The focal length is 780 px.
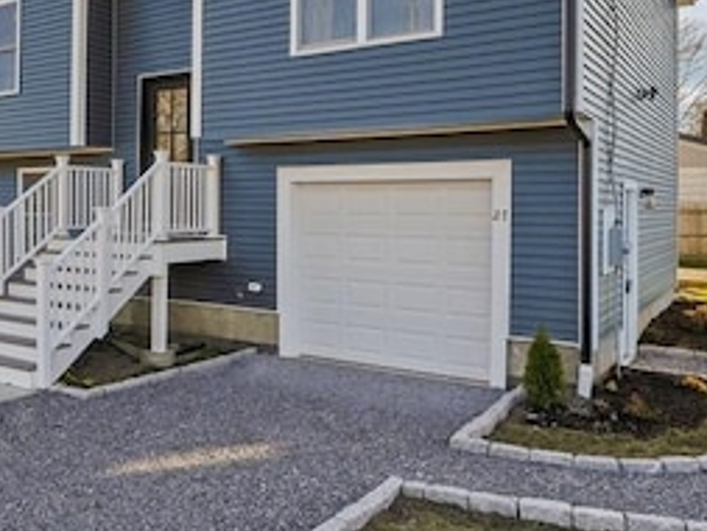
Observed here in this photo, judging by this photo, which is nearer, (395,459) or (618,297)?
(395,459)

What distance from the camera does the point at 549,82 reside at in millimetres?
7435

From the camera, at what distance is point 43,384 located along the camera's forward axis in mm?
7792

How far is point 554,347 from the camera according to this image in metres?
7.63

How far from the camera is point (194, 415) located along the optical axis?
7181mm

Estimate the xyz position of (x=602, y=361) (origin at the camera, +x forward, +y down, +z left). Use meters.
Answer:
(8.37, 0.90, -2.31)

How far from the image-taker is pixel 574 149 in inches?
310

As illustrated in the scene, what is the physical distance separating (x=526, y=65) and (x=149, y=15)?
227 inches

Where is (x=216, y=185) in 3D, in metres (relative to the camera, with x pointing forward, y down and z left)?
(9.69, -1.02, 1.78)

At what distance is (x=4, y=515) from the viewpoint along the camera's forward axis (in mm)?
4814

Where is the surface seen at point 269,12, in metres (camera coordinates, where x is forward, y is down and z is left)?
(8.85, -2.95, 1.01)

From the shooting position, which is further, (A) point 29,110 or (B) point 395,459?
(A) point 29,110

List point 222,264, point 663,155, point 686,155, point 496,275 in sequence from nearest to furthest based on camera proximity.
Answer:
point 496,275
point 222,264
point 663,155
point 686,155

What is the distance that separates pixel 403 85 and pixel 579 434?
3637mm

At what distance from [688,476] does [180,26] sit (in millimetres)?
7955

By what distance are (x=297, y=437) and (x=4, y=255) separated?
470cm

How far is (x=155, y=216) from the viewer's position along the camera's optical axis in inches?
349

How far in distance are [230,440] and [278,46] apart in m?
4.58

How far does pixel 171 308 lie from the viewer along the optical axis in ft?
34.0

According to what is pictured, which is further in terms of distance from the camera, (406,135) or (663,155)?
(663,155)

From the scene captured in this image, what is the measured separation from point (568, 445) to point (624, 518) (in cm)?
143

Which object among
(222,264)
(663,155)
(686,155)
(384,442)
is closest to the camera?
(384,442)

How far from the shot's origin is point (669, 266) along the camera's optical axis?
585 inches
